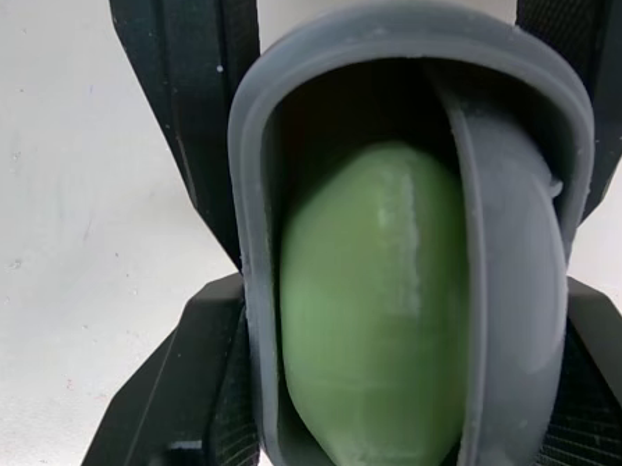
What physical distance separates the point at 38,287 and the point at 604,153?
129 millimetres

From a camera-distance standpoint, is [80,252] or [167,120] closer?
[167,120]

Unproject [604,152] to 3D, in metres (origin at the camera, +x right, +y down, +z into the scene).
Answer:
(0.037, -0.010, 0.068)

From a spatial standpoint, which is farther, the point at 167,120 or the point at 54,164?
the point at 54,164

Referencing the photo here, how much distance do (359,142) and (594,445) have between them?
0.044m

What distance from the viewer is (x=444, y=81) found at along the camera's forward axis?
0.200 ft

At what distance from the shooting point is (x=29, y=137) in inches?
5.46

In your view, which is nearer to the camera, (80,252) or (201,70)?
(201,70)

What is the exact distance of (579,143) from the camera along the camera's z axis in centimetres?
6.4

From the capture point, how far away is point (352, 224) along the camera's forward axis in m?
0.058

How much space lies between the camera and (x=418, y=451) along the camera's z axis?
0.203ft

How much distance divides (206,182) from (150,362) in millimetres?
22

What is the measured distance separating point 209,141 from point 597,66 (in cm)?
4.7

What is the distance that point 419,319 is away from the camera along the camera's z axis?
0.183 ft

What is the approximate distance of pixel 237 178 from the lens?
0.062 meters

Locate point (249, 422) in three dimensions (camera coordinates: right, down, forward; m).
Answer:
(-0.008, 0.024, 0.068)

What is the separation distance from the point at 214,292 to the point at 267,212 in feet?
0.052

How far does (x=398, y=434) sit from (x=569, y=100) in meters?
0.043

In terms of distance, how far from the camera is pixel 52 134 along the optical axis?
0.139 m

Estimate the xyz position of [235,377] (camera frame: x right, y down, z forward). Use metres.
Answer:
(-0.009, 0.017, 0.062)

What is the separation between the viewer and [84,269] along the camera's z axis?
0.138m
